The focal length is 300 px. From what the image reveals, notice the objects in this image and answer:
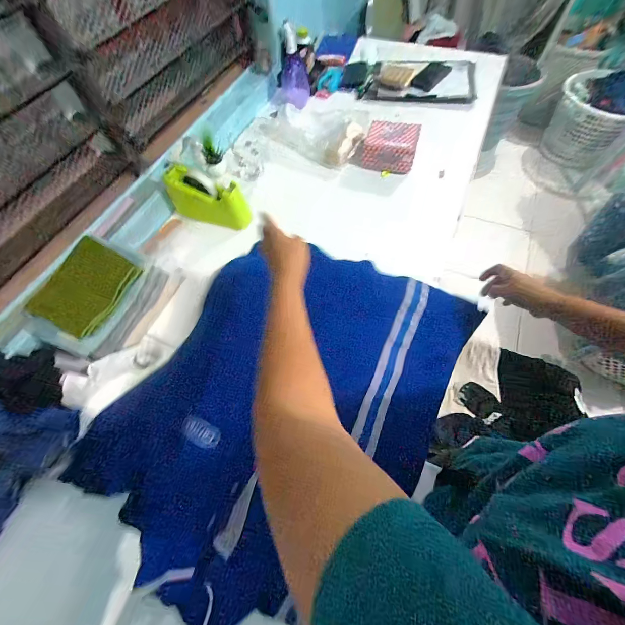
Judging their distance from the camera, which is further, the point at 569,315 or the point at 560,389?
the point at 560,389

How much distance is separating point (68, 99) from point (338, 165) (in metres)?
0.604

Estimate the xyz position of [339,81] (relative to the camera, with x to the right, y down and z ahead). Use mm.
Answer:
(91, -781, 1004)

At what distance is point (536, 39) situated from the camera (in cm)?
148.5

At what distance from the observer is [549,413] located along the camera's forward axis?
2.528ft

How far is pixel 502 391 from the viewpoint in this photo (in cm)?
83.3

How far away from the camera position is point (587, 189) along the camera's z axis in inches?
60.68

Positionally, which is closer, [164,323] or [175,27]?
[164,323]

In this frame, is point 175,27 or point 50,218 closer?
point 50,218

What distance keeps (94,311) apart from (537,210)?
2.037m

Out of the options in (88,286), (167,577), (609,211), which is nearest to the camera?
(167,577)

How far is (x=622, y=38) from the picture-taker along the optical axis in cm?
145.3

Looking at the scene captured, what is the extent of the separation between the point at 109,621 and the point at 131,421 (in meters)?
0.258

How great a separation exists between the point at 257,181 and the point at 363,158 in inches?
11.96

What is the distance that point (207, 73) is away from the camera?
87.1 cm

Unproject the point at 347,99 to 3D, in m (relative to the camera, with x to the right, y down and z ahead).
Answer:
(0.109, -0.661, 0.920)

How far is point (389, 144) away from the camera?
2.471 ft

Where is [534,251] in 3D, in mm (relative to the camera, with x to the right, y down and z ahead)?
(1065, -294, 1422)

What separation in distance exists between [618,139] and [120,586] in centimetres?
232.3

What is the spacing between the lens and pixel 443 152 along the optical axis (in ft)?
4.886

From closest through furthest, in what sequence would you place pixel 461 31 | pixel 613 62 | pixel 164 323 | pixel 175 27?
pixel 164 323, pixel 175 27, pixel 613 62, pixel 461 31

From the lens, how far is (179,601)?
1.371 feet

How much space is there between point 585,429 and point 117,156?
922mm
